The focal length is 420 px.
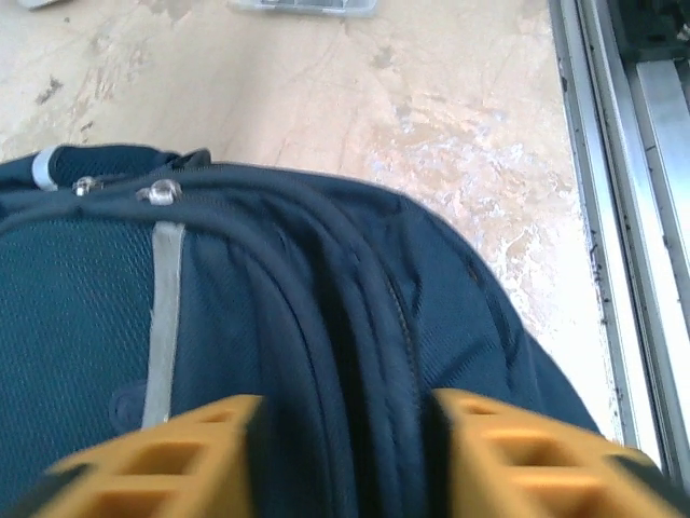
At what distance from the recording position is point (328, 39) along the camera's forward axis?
34.2 centimetres

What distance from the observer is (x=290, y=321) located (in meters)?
0.11

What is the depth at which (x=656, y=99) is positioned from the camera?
0.26 metres

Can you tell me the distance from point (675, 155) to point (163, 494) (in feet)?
1.01

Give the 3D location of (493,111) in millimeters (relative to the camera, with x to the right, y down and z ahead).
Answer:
(103, -98, 283)

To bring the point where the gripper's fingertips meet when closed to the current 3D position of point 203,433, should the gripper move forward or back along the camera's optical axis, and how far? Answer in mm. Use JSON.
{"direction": "back", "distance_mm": 21}

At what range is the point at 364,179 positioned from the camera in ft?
0.92

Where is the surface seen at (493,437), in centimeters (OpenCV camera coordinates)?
(2.6, 3.0, 7.0)

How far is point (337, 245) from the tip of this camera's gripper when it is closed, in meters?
0.04

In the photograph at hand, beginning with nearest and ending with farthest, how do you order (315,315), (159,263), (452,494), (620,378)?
(452,494), (315,315), (159,263), (620,378)

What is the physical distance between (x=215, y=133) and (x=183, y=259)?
0.23 meters

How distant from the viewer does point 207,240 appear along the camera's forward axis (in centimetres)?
12.6

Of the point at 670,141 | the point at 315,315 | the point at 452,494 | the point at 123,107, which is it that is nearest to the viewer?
the point at 452,494

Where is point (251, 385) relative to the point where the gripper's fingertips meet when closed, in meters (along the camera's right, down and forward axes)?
(-0.025, 0.001, 0.020)

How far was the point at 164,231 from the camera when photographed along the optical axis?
0.13m

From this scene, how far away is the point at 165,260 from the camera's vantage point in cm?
12.9

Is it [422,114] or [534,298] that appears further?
[422,114]

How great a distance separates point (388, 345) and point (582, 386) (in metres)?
0.17

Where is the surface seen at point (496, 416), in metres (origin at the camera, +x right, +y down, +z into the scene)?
(0.028, 0.029, 0.076)

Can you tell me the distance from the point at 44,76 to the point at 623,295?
1.669ft

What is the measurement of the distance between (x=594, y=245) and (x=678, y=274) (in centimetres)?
4.2

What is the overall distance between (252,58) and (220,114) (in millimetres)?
61

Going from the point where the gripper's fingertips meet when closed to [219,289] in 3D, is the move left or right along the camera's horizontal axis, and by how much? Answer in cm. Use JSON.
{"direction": "left", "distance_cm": 3.6}

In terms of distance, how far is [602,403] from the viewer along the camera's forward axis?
0.20 meters

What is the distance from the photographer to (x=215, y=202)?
13.3cm

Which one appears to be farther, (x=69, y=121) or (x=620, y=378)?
(x=69, y=121)
